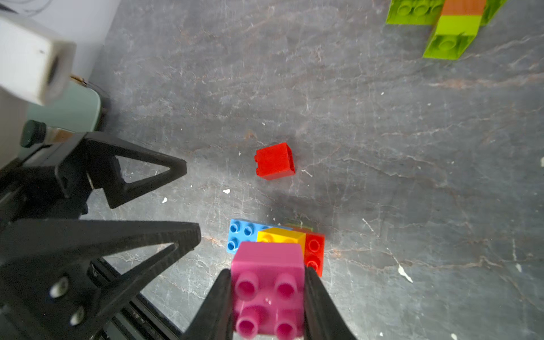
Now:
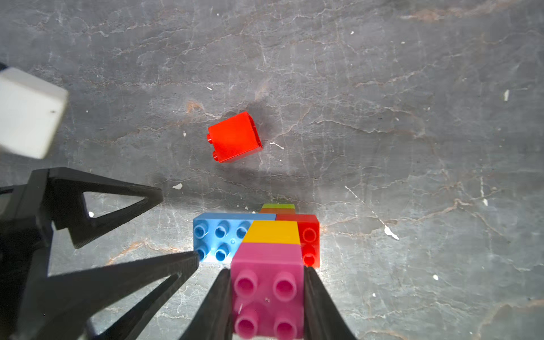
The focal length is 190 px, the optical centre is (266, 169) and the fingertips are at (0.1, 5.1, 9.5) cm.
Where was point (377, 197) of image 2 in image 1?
[393, 235]
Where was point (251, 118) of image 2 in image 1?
[289, 148]
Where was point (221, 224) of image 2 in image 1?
[249, 226]
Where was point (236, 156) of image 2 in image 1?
[272, 174]
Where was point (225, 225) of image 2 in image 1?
[252, 227]
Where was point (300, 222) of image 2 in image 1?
[308, 234]
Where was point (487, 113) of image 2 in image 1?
[520, 175]
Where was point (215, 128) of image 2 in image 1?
[261, 151]
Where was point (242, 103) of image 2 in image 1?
[285, 137]
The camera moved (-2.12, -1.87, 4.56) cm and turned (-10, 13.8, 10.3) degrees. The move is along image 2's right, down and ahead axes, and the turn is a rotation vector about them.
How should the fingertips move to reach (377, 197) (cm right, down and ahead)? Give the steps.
Same point in image 1: (393, 235)
Lens distortion: small
With the camera's turn undone = (393, 235) rotated by (10, -13.8, -10.3) degrees = (338, 178)
Shift in x = 338 - 377 = -39 px
Pixels from centre = 338 - 266 = 72 px
Depth = (focal length × move right - pixels from centre × move ahead) / shift = (190 × (-2.12) - 72 × 4.56) / (-39) = (-402.8 - 328.32) / (-39) = -731.12 / (-39) = 18.7 cm
Right of the camera ≈ 10.9 cm
Down from the camera ≈ 2.6 cm
From the fingertips = (right, down, depth) - fingertips = (10.9, 2.6, 18.7) - (0.1, 5.1, 9.5) = (10.8, -2.5, 9.2) cm
Between the fingers? no
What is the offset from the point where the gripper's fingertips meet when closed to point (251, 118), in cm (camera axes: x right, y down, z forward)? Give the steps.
Same point in image 1: (289, 148)
Lens distortion: small
With the camera's turn undone = (289, 148) rotated by (10, -13.8, -10.3) degrees = (236, 114)
Shift in x = 236 - 251 = -15 px
Pixels from centre = 236 - 266 = -30 px
Depth = (focal length × move right - pixels from centre × move ahead) / shift = (190 × (-2.12) - (-30) × 4.56) / (-15) = (-402.8 - (-136.8)) / (-15) = -266 / (-15) = 17.7 cm
Right of the camera ≈ -1.4 cm
Down from the camera ≈ -4.4 cm
From the fingertips = (right, down, depth) - fingertips = (-1.4, -4.4, 17.7) - (0.1, 5.1, 9.5) = (-1.5, -9.5, 8.2) cm
Between the fingers? no
